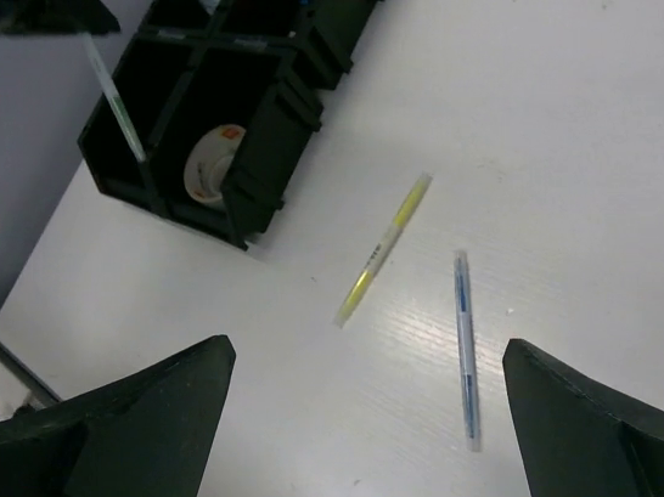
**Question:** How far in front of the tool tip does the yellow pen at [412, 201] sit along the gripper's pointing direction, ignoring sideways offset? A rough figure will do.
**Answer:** 24 cm

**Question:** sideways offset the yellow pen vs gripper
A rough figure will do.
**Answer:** right: 3 cm

